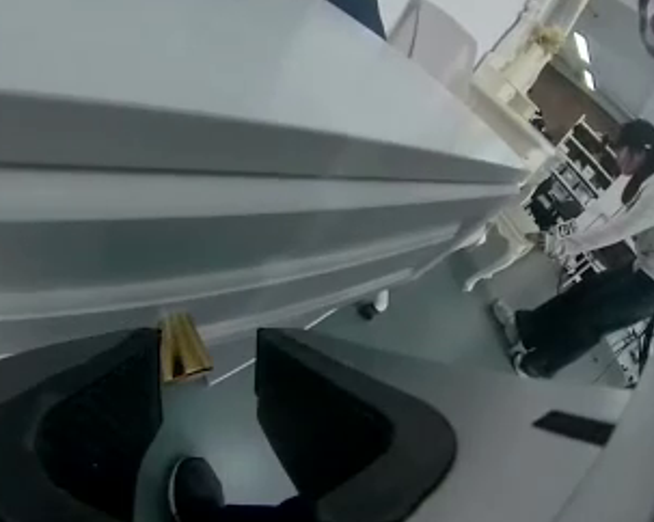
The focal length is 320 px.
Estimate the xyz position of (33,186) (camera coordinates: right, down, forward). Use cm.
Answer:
(-5.0, -1.0, 4.0)

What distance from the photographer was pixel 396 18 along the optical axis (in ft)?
2.72

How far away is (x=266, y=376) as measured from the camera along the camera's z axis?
102mm

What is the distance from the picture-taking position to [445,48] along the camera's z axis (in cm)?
99.5

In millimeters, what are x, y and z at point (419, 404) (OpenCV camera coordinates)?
(19, 29, 69)

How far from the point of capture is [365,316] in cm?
108.9

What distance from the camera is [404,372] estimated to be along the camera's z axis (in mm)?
81

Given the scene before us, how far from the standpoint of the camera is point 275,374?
0.320 ft

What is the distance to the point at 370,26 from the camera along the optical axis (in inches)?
29.11

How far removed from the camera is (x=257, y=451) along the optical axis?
2.234 feet

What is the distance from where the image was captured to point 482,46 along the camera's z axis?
3.999ft
